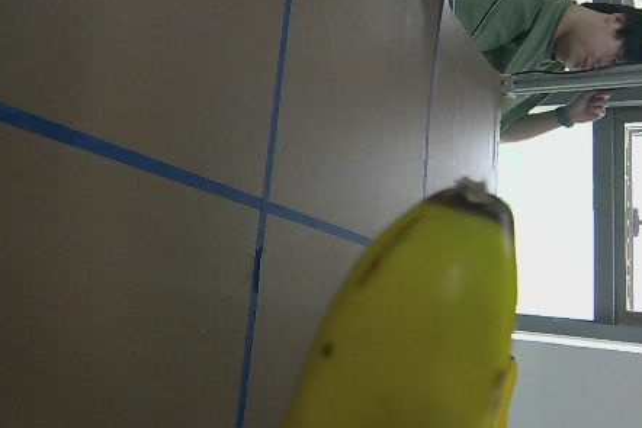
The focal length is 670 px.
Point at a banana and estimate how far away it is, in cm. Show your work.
Location: (401, 382)
Edges: (322, 324), (498, 391)
Span in pixels = √((498 − 322)² + (391 − 324)²) = 188 px
Real span ≈ 3.3 cm
Depth = focal length × real span ÷ span in pixels = 670 × 3.3 ÷ 188 = 11.8 cm
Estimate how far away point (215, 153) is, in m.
0.525
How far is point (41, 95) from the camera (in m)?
0.386
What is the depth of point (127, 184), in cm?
44.2
